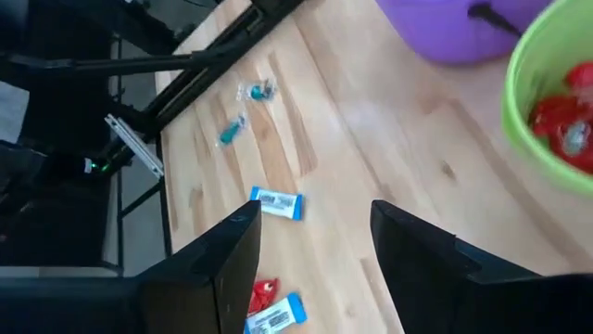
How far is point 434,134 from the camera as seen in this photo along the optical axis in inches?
12.86

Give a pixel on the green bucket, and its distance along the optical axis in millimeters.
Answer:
(556, 103), 256 millimeters

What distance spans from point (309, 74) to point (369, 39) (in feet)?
0.318

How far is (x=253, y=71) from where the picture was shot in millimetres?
531

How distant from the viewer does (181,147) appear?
602 millimetres

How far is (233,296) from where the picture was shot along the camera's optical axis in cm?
7.0

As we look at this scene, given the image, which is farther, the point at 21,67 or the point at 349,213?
the point at 21,67

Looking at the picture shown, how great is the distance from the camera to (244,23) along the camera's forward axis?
566mm

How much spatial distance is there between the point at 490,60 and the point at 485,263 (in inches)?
12.78

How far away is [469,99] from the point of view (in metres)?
0.315

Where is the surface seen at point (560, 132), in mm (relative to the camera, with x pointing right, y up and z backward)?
(221, 28, -248)

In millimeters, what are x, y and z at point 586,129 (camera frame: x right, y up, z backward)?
(228, 29, -234)

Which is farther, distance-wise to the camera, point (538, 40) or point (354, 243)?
point (354, 243)

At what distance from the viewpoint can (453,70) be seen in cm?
33.2

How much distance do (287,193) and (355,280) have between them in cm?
14.4

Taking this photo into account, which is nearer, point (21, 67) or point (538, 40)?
point (538, 40)

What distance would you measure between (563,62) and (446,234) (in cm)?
25.0

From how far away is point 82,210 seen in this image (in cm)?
234.8
